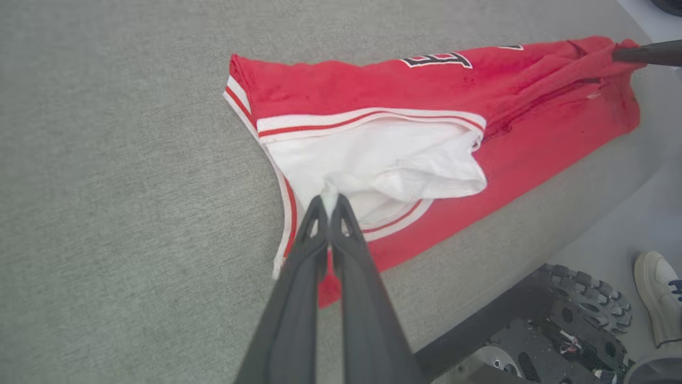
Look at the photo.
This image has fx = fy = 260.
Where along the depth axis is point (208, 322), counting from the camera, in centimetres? ~16.4 centimetres.
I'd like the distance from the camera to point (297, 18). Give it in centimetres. ~24.6 centimetres.
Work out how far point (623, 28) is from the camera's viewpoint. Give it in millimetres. ~375 millimetres.
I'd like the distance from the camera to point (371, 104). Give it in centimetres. ~20.4 centimetres.
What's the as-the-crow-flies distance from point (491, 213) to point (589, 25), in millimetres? ~346 millimetres.
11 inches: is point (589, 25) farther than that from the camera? Yes.
